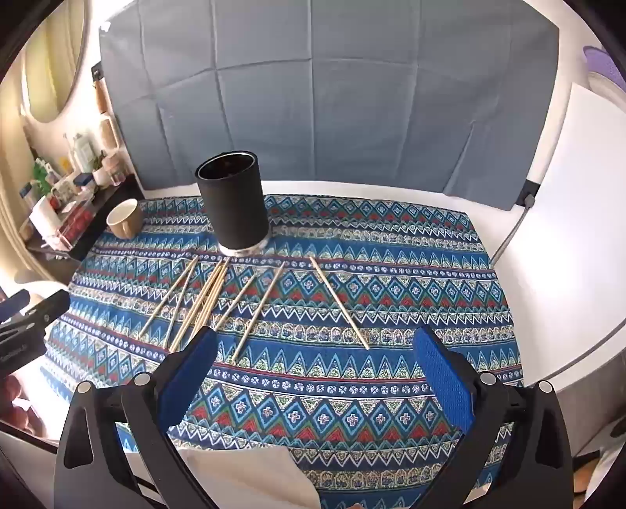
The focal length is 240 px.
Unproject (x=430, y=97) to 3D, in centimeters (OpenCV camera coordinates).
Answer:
(24.6, -33.7, 36.7)

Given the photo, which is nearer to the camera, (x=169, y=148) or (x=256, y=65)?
(x=256, y=65)

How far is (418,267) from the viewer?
1.346ft

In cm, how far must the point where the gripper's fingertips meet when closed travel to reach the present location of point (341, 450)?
22.0

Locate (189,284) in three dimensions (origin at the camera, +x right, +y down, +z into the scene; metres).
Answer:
(-0.220, 0.043, 0.392)

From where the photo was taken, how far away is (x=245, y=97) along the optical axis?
41.7 cm

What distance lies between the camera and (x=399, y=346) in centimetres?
31.7

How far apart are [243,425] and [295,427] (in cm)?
6.8

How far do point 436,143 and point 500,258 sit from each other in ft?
1.622

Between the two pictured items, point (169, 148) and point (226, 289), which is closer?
point (226, 289)

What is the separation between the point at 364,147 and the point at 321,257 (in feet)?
0.899

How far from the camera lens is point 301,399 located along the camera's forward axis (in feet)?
0.896

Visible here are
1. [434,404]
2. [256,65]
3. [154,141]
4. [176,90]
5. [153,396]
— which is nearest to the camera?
[153,396]

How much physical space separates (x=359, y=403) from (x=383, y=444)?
6.7 cm

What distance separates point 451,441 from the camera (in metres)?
0.213

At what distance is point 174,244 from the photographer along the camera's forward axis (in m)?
0.456

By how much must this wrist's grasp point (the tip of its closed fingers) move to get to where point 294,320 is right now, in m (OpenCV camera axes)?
(-0.027, 0.052, 0.219)

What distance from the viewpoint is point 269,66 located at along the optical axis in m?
0.360

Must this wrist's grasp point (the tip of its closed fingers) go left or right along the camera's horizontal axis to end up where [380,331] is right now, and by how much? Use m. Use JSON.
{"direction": "right", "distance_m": 0.100}

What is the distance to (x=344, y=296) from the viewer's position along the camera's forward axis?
1.223 ft

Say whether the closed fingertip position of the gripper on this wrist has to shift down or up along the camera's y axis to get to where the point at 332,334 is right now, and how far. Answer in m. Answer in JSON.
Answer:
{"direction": "down", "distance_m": 0.070}

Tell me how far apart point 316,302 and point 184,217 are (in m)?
0.385

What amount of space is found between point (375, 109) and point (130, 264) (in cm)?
62.4

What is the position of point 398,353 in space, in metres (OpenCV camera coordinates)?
(0.124, 0.132, 0.309)

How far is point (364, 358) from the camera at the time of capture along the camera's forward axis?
309mm

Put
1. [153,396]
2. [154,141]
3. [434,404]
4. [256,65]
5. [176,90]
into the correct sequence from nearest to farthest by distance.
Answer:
[153,396] → [434,404] → [256,65] → [176,90] → [154,141]

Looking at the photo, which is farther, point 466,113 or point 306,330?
point 466,113
